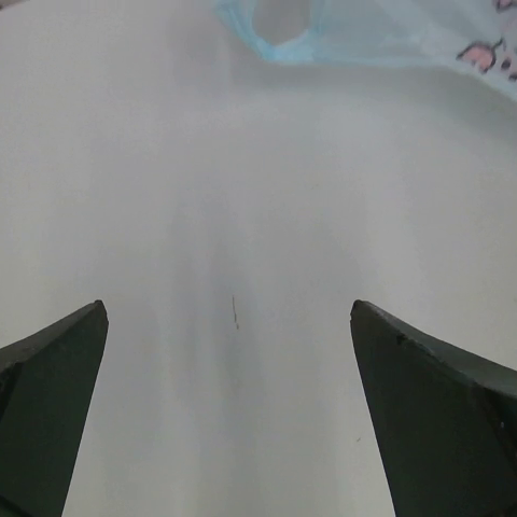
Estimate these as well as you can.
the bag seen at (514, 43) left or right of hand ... right
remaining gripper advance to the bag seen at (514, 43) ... 20.7 cm
